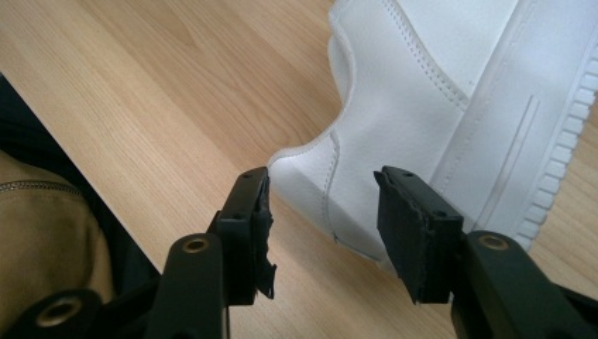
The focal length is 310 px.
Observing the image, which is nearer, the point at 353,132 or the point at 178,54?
the point at 353,132

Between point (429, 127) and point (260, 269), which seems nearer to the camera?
point (260, 269)

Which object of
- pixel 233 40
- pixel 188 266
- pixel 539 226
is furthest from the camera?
pixel 233 40

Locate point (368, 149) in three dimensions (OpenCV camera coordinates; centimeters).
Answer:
(2.6, -0.8, 11.5)

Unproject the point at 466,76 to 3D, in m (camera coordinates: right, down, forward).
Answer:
(0.059, -0.033, 0.108)

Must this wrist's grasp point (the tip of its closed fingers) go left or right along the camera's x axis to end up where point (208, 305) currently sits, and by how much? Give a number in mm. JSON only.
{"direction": "left", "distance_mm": 24}

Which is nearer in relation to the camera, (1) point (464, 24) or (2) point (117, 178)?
(1) point (464, 24)

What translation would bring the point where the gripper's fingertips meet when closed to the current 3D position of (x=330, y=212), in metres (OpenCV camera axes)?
(0.005, 0.011, 0.015)

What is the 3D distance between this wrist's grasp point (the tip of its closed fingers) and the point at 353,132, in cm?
2.5

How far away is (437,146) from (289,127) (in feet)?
0.36

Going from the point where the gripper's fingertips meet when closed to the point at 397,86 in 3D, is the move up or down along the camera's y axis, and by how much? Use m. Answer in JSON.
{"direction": "up", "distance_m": 0.037}

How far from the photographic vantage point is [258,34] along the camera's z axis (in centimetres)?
22.0

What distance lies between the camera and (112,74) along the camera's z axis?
229mm

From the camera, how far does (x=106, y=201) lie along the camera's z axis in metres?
0.21

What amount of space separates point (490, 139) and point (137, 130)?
0.697 ft

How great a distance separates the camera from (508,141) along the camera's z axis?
0.10 metres

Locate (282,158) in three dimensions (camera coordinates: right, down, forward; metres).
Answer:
(-0.007, -0.005, 0.133)

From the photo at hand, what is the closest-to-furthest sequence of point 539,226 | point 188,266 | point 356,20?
point 188,266 → point 539,226 → point 356,20

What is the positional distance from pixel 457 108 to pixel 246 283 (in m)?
0.09

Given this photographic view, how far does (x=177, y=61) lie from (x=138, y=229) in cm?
12.2

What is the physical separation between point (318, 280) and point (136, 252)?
18.4cm

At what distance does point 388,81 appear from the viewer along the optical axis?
0.12 m

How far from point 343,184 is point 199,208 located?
115mm

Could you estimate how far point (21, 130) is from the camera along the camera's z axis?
0.31 meters

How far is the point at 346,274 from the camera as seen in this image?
0.593 ft

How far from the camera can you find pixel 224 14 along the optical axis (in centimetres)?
22.7

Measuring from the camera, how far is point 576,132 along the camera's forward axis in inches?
3.94
